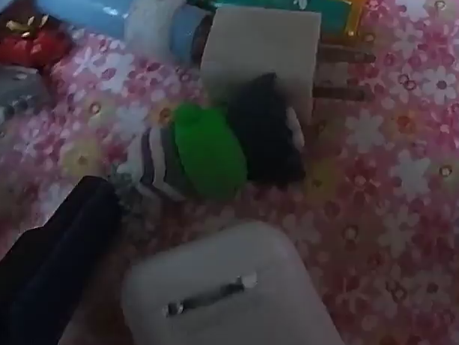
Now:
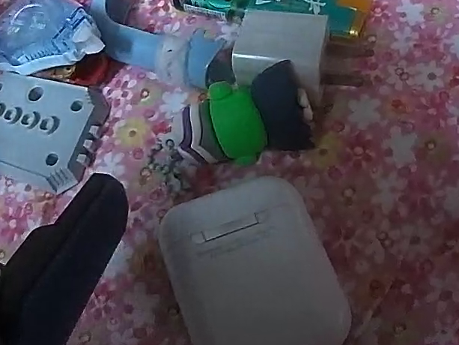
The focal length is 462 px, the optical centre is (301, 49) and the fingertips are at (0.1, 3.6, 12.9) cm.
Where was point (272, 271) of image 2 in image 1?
out of view
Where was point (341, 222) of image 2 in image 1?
[342, 270]
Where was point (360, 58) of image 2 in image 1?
[357, 63]
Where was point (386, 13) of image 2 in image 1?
[384, 6]
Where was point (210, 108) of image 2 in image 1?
[175, 135]
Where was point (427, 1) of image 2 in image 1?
out of view
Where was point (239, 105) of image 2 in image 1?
[212, 131]
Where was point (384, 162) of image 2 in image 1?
[392, 194]
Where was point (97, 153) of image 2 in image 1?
[41, 184]
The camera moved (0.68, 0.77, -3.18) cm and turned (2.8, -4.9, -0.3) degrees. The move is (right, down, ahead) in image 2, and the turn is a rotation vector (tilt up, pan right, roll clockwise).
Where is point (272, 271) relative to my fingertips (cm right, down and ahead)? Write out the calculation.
In image 1: out of view, so can't triangulate
Estimated depth ≈ 10.9 cm
Right of the camera ≈ -0.7 cm
Down from the camera ≈ 5.7 cm
From the fingertips = (right, down, depth) − fingertips = (-0.7, 5.7, 10.9) − (0.1, 3.6, 12.9) = (-0.8, 2.1, -2.0) cm
Between the fingers? maybe
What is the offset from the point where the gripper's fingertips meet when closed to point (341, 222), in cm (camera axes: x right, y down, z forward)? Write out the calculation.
In image 1: (342, 270)
Lens distortion: too large to triangulate
Estimated depth ≈ 13.3 cm
Right of the camera ≈ 1.2 cm
Down from the camera ≈ 5.3 cm
From the fingertips = (right, down, depth) − fingertips = (1.2, 5.3, 13.3) − (0.1, 3.6, 12.9) = (1.1, 1.7, 0.4) cm
Between the fingers? maybe
